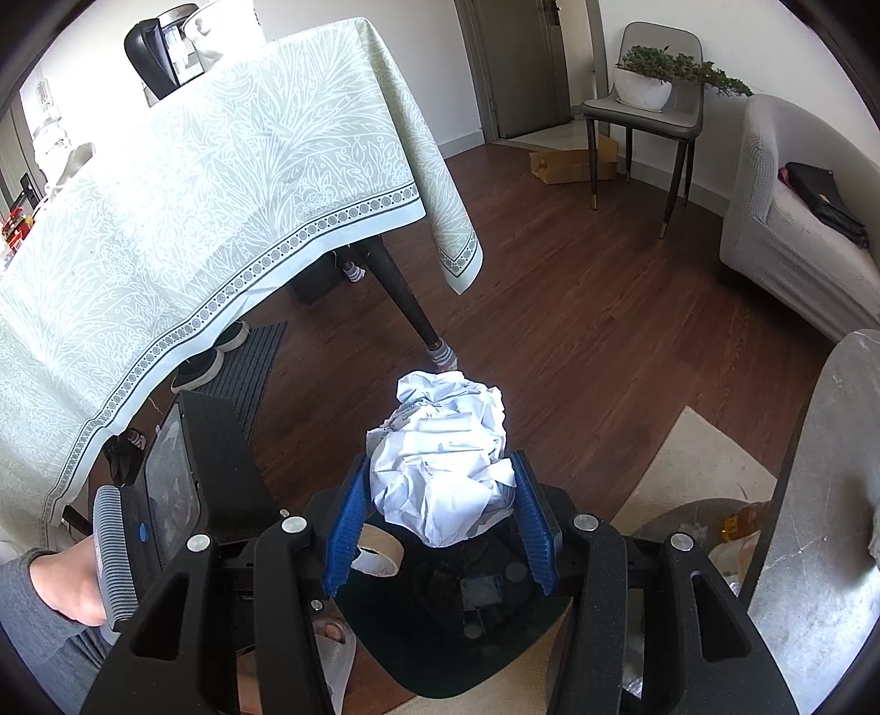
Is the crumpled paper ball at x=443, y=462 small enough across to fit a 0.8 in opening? no
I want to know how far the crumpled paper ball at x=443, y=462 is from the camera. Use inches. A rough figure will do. 4
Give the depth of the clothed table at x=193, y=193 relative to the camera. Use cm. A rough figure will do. 24
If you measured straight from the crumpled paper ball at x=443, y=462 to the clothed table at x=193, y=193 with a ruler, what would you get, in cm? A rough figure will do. 36
